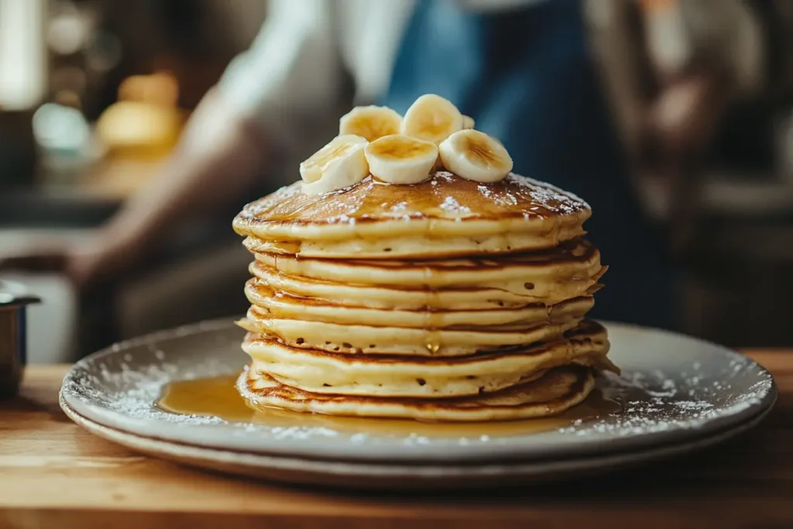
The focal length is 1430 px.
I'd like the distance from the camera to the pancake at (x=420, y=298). 22.0 inches
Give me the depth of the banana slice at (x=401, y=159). 23.2 inches
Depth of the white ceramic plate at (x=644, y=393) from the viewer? 24.1 inches
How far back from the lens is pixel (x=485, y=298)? 22.2 inches
